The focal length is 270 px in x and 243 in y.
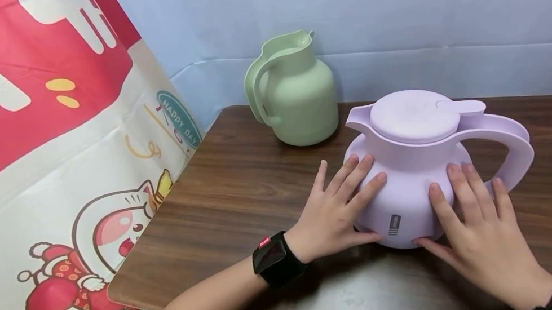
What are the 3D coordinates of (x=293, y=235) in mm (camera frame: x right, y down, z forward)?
(24, 119, 356)

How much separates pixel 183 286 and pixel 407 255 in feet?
1.23

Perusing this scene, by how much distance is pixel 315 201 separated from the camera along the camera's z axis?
0.36 metres

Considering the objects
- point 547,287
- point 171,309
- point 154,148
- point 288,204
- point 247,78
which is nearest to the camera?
point 547,287

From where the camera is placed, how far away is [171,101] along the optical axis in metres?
0.81

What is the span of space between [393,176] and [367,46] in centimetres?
40.1

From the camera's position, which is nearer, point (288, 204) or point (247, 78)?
point (247, 78)

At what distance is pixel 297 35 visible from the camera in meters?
0.55

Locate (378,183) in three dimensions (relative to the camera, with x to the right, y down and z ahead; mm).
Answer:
(118, 36, 305)

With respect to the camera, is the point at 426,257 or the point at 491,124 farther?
the point at 426,257

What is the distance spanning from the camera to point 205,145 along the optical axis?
0.74m

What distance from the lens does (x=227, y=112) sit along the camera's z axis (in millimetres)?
812

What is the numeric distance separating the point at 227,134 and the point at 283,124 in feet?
0.76

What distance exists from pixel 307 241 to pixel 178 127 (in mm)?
666

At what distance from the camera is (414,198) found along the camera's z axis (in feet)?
0.98

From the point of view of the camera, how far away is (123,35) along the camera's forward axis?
0.58m

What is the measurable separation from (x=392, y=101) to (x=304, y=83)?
23.8cm

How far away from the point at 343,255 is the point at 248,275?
0.597 ft

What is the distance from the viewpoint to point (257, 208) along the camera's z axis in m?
0.55

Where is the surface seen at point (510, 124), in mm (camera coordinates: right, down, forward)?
(239, -34, 263)

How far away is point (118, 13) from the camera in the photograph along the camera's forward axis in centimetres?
55.3

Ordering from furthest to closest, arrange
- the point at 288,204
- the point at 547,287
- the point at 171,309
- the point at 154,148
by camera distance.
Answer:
1. the point at 154,148
2. the point at 288,204
3. the point at 171,309
4. the point at 547,287

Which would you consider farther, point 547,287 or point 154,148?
point 154,148
